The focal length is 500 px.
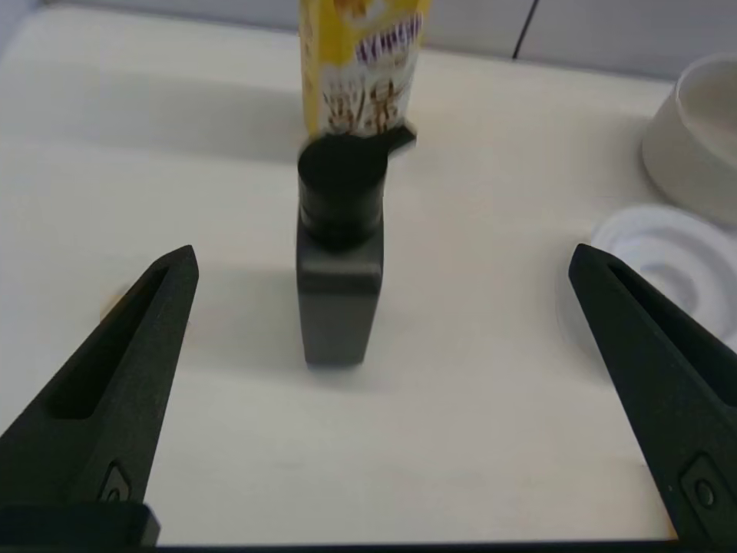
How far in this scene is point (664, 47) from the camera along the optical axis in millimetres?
406

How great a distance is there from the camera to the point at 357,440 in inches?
10.57

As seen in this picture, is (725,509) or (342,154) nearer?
(725,509)

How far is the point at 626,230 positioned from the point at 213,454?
273 millimetres

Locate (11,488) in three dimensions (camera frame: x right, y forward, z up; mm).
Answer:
(-46, 60, -27)

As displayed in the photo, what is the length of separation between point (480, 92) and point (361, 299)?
0.272m

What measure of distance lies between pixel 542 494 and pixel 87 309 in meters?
0.278

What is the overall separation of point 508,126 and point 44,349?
1.172 ft

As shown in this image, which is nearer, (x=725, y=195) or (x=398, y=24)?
(x=398, y=24)

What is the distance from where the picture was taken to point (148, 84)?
38.2 cm

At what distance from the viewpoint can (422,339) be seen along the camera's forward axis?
11.84 inches

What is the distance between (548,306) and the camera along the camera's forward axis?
0.321 meters

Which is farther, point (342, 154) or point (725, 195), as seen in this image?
point (725, 195)

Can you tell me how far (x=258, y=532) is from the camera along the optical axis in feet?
0.792

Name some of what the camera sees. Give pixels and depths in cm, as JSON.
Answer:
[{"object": "pale grey-white bowl", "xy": [736, 142], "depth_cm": 37.8}, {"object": "bottle", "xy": [339, 307], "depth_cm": 21.5}]

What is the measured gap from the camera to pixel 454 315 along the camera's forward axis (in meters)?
0.311

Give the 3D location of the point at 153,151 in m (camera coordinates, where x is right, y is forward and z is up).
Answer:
(-0.157, 0.351, 0.091)

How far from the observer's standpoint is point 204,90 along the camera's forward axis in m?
0.385
